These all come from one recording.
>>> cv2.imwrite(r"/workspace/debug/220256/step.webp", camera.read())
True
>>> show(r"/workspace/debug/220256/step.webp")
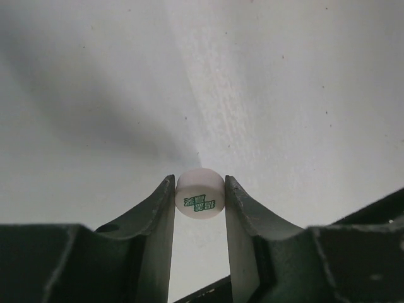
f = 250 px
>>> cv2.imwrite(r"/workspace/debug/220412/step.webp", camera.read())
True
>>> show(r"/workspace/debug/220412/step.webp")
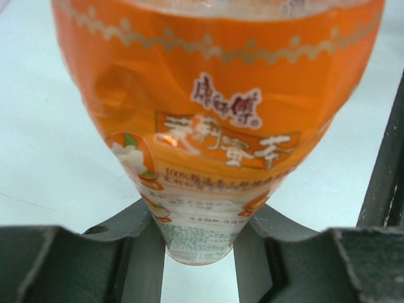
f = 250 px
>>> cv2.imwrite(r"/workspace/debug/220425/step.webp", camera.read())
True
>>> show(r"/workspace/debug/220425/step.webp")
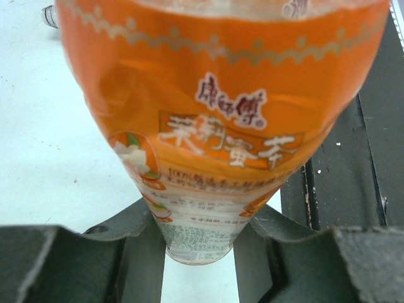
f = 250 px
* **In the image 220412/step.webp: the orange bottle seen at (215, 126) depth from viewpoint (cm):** 4.8
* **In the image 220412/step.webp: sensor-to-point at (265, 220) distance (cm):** 8.4
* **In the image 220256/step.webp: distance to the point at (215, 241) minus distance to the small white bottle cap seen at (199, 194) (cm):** 6.3
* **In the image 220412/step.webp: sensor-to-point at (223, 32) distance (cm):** 4.0
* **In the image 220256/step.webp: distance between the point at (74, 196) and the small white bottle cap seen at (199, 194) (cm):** 8.0
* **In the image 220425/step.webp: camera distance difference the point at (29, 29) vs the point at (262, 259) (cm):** 35.8
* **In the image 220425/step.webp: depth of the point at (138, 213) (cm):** 9.0
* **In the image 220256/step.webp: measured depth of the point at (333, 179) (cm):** 21.9
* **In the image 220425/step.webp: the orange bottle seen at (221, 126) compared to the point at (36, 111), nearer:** orange bottle seen at (221, 126)
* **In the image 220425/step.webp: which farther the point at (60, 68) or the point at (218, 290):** point at (60, 68)
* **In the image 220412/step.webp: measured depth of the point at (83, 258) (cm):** 4.6
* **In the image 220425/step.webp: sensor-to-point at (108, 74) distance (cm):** 4.8
